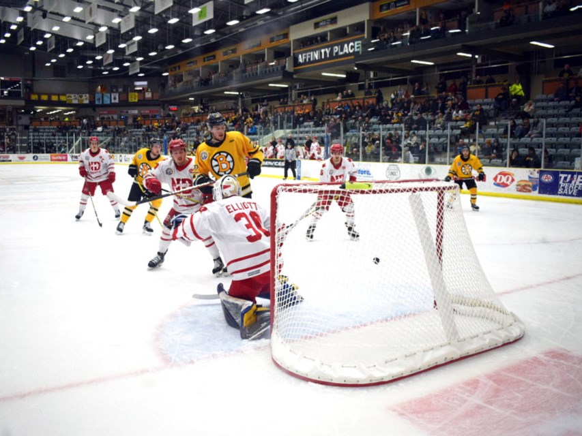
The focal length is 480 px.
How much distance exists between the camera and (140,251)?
19.3 ft

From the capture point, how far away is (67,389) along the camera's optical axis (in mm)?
2408

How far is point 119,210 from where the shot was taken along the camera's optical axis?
831cm

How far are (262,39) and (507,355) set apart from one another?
2796 cm

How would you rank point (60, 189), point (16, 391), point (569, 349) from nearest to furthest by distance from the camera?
point (16, 391), point (569, 349), point (60, 189)

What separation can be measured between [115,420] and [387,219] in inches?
82.4

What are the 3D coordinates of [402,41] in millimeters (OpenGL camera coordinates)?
(4212, 6646, -18088)

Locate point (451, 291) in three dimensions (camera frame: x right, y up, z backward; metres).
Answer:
(1.08, -0.50, -3.26)

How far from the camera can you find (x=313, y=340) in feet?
9.64

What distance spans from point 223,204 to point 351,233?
1.96 m

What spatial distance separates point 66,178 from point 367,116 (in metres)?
11.6

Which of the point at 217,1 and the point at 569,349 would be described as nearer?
the point at 569,349

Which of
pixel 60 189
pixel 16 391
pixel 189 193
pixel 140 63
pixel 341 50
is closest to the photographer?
pixel 16 391

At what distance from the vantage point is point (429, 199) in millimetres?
3207

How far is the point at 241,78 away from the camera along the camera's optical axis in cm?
2773

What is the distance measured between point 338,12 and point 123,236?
19.6 m

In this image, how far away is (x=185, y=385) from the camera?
2.46m

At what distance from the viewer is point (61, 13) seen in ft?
71.9

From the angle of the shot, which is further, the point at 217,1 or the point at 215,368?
the point at 217,1

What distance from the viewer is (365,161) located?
14.7 meters

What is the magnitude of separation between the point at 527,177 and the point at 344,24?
14.4 m

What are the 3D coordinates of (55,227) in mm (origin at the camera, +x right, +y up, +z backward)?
(-3757, -147, -7512)

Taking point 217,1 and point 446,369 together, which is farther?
point 217,1
